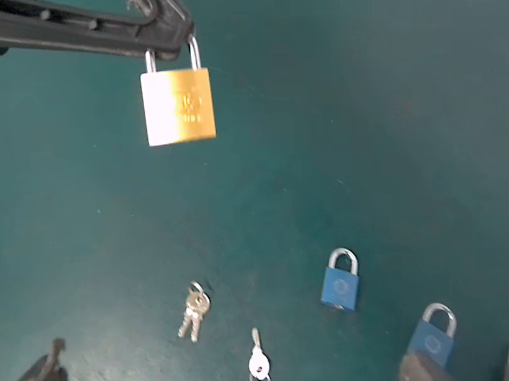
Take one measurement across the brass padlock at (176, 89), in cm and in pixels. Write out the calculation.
True size ≈ 2.4 cm
Opposite edges: (142, 94), (209, 85)
Size in the image = √((209 - 142)² + (94 - 85)²) = 68 px
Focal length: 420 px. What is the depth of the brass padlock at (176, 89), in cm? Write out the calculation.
Distance from the camera = focal length · true size / size in the image = 420 · 2.4 / 68 = 14.8 cm
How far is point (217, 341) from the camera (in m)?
0.315
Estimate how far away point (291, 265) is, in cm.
33.8
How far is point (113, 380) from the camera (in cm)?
31.0
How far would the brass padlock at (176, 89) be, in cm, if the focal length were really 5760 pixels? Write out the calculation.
Distance from the camera = focal length · true size / size in the image = 5760 · 2.4 / 68 = 203.3 cm
